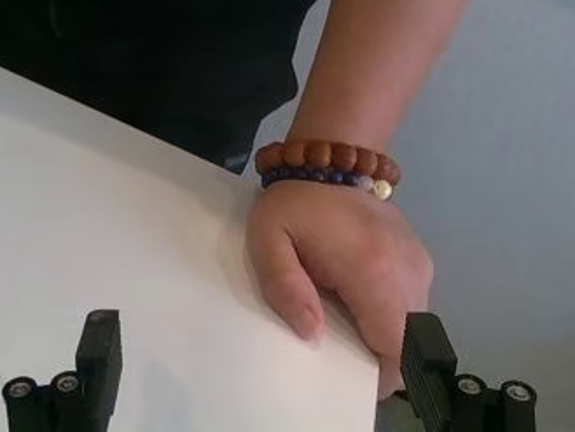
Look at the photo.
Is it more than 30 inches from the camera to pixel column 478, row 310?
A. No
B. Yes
B.

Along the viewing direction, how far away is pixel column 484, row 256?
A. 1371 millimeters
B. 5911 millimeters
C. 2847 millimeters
A.

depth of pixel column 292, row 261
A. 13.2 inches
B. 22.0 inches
A.

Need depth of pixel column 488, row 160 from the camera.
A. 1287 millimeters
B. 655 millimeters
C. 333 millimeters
A.

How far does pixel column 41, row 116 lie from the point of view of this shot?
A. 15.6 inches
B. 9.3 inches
A.

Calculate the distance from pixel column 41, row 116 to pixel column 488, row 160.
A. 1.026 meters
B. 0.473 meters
A.

